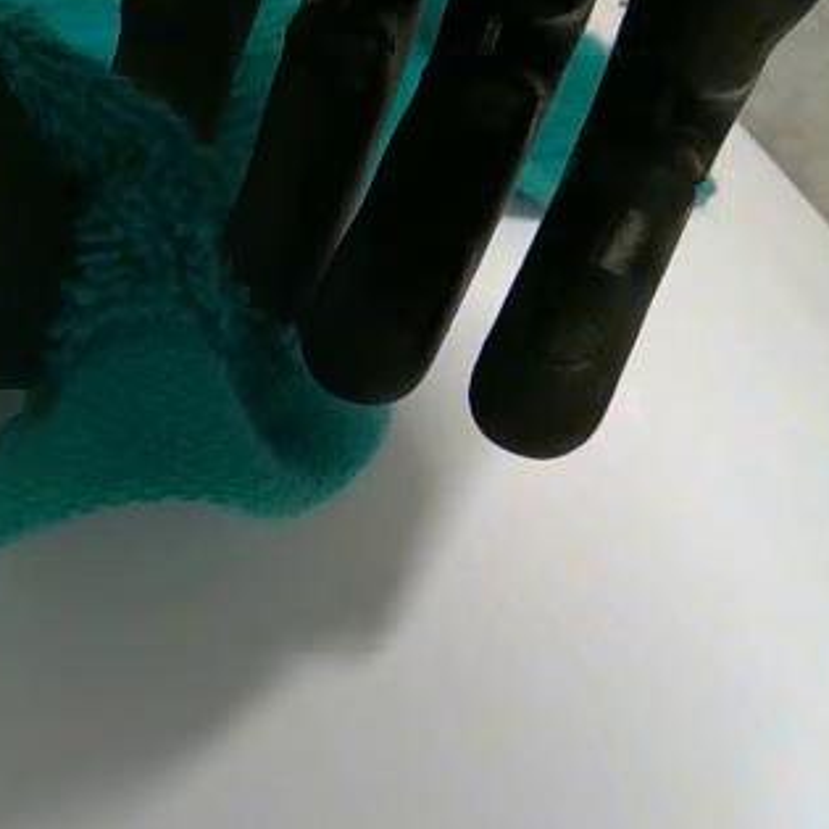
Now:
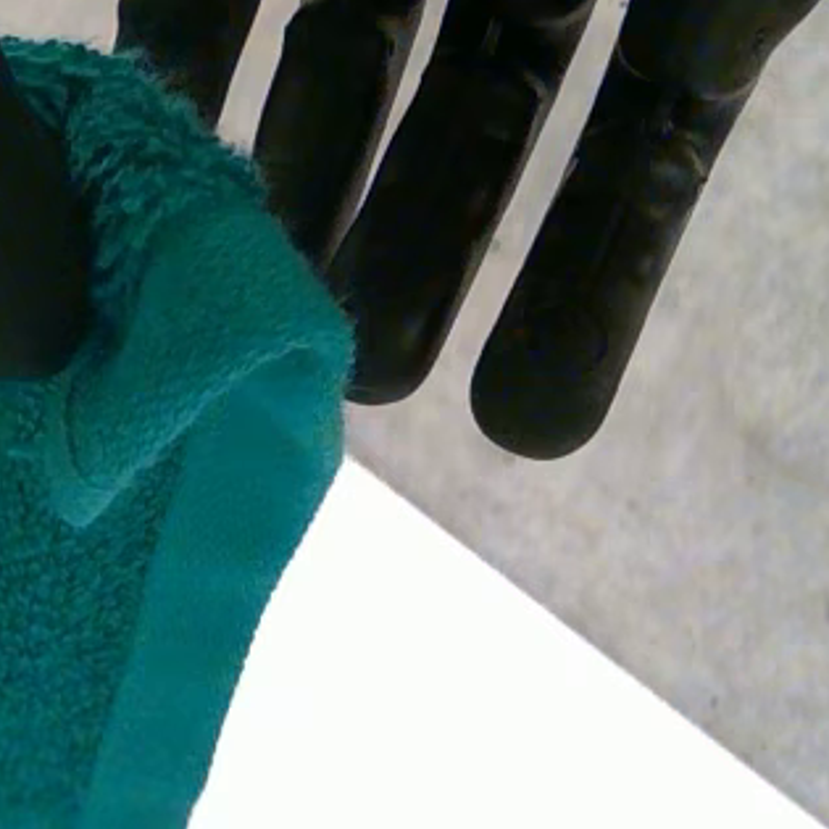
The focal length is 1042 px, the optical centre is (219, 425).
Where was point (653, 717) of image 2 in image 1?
out of view
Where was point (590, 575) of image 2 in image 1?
[804, 75]
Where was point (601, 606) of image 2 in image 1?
[804, 119]
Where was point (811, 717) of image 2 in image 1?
out of view
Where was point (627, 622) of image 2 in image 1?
out of view
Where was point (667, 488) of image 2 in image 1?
out of view
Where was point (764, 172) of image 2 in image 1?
out of view
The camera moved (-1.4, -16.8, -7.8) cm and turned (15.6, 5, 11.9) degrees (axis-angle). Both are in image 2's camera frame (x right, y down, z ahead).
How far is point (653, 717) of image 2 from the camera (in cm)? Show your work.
In image 1: out of view, so can't triangulate
Depth ≈ 59.4 cm
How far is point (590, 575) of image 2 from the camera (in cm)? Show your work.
In image 1: (804, 75)
Lens distortion: small
Corrected for the turn = (804, 75) rotated by (-15.6, -5, -11.9) degrees = (611, 286)
Disparity in y = 286 - 575 = -289 px
Pixels from centre = 286 - 425 = -139 px
Depth = (focal length × move down - pixels from centre × move ahead) / disparity = (1042 × (-16.8) - (-139) × (-7.8)) / (-289) = (-17505.6 - 1084.2) / (-289) = -18589.8 / (-289) = 64.3 cm
